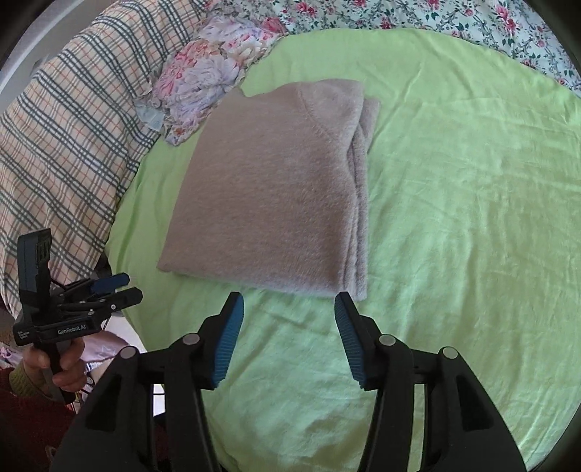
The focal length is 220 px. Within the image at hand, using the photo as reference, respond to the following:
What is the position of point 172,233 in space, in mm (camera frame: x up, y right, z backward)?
(7, -142, -246)

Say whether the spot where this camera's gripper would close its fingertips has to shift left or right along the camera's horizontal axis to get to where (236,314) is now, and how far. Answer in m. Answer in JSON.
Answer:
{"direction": "left", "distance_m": 0.027}

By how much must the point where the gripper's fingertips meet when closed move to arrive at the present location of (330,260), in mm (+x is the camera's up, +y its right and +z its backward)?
(22, 29, -27)

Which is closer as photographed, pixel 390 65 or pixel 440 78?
pixel 440 78

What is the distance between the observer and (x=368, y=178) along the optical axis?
21.2cm

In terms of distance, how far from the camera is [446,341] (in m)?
0.127

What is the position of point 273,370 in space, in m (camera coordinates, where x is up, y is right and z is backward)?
(-0.116, -0.013, -0.171)

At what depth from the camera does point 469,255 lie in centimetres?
14.6

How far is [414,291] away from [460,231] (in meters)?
0.072

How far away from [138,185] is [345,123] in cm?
48.9

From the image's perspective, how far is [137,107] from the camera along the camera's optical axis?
0.438m

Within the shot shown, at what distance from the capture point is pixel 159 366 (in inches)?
2.47

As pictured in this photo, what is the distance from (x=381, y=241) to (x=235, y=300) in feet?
0.444

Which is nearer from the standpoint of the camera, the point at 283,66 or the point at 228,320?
the point at 228,320

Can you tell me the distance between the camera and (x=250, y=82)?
420 mm

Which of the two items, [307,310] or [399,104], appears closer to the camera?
[307,310]

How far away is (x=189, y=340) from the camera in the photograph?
74 mm

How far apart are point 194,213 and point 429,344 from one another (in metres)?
0.262

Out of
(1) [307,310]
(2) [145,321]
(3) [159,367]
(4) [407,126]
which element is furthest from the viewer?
(2) [145,321]

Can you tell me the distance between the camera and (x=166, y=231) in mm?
312

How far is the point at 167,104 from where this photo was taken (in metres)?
0.437

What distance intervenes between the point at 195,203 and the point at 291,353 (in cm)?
18.6

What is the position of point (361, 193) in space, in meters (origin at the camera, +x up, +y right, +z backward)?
(0.040, 0.063, -0.184)

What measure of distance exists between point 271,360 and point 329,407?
0.219ft

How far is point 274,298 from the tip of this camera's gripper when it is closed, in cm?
7.5

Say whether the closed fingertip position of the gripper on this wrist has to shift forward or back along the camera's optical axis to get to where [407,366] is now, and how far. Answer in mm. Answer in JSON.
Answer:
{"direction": "back", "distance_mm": 71}

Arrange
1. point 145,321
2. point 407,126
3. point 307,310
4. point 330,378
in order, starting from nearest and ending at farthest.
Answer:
point 330,378, point 307,310, point 407,126, point 145,321
